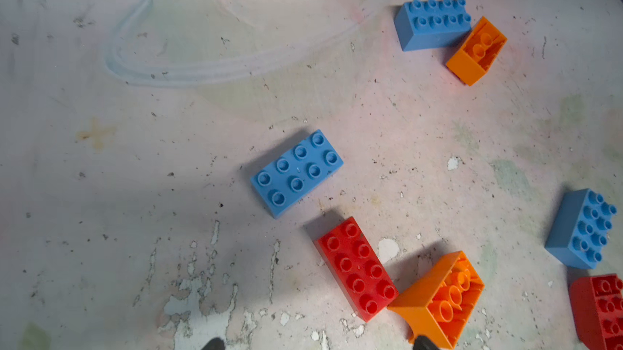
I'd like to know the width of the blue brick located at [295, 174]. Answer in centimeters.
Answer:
3.2 centimeters
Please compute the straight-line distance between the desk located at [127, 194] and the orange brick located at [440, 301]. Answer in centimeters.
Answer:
22.7 centimeters
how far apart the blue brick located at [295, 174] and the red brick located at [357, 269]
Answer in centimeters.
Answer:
7.7 centimeters
